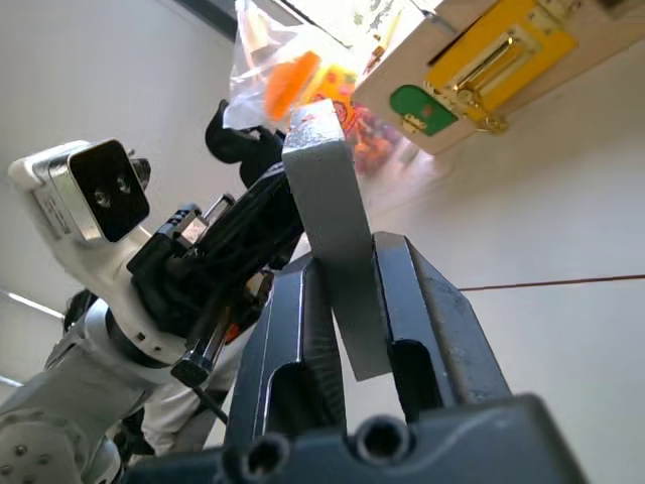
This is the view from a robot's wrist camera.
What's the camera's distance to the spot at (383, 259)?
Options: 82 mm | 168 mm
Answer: 82 mm
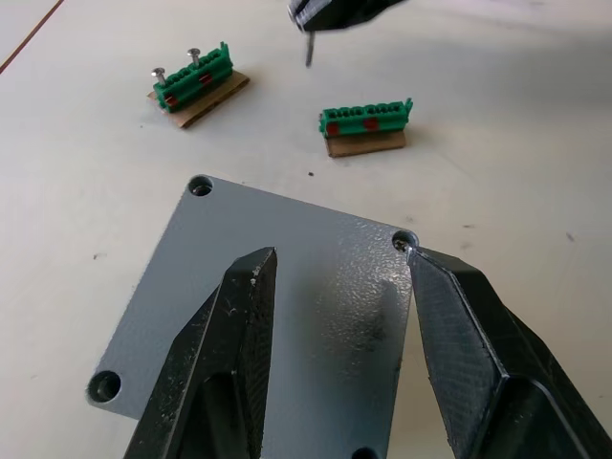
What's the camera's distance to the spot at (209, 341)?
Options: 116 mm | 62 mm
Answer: 62 mm
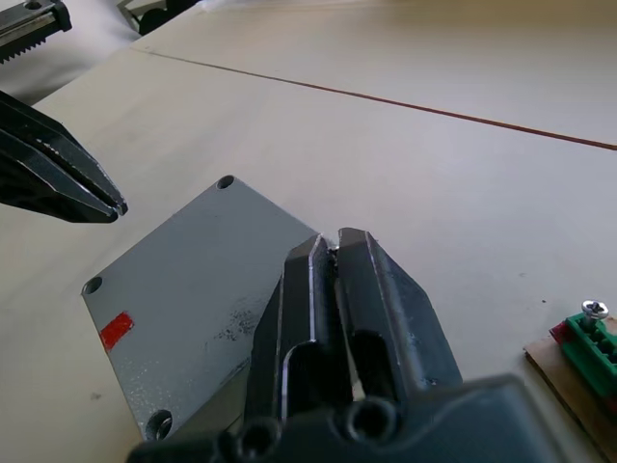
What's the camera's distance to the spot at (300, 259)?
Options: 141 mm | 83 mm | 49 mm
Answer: 83 mm
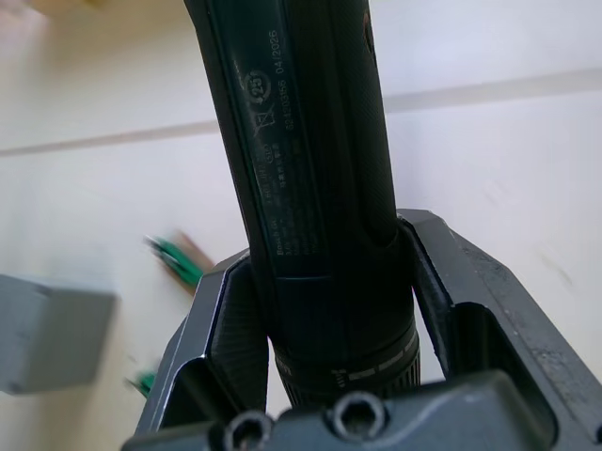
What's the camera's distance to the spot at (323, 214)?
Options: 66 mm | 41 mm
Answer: 66 mm
